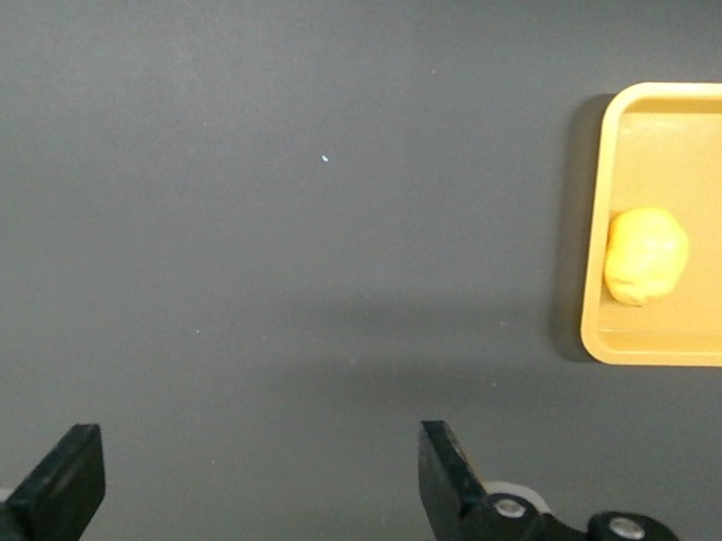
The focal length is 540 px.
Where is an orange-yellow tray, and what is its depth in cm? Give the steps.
Pixel: (670, 136)
Endpoints: (660, 84), (660, 364)
Size in the image = 364 - 84 = 280 px
Real size ≈ 26.4 cm
Depth = focal length · real size / size in the image = 540 · 26.4 / 280 = 50.9 cm
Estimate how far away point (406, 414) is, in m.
0.563
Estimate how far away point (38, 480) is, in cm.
11.9
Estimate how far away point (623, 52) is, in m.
0.501
